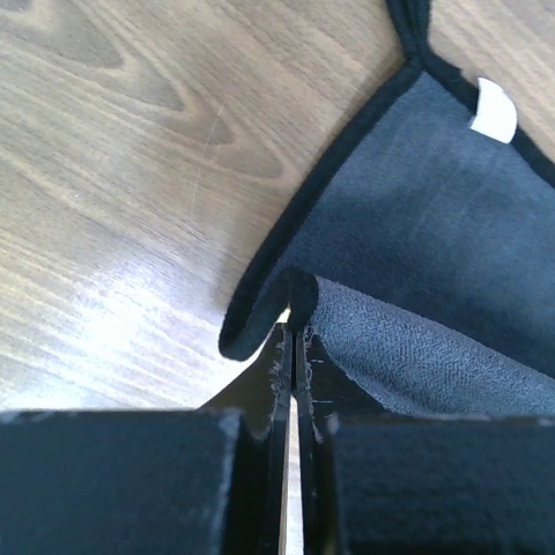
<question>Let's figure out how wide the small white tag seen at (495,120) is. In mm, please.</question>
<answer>19</answer>
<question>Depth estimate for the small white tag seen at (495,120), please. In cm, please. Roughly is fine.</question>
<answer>21</answer>
